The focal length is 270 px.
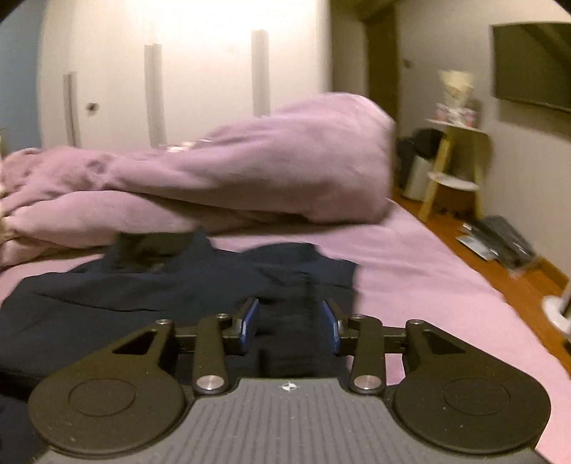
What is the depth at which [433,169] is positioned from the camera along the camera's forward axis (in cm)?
176.8

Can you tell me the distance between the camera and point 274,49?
5.099ft

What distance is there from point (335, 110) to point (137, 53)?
6.202ft

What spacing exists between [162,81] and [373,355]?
2128 mm

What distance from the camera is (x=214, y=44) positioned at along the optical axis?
146.4 centimetres

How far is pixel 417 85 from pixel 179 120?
7.286 feet

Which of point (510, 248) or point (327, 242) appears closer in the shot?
point (327, 242)

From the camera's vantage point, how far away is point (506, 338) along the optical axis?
8.90 inches

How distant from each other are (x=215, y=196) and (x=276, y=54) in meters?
1.694

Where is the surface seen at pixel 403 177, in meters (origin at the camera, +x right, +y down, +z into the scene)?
(0.954, -0.544, 2.032)

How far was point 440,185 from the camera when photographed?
5.429 feet

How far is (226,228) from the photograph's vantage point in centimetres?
49.8

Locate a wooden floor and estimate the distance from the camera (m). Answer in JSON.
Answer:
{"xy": [499, 278], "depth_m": 1.093}

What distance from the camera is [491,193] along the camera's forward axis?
148.0cm

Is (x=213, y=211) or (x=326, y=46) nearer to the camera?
(x=213, y=211)

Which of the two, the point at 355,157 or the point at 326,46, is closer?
the point at 355,157

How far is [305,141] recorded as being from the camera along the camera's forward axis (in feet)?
1.449

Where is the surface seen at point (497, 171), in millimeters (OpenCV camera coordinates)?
(1450, -495, 1380)
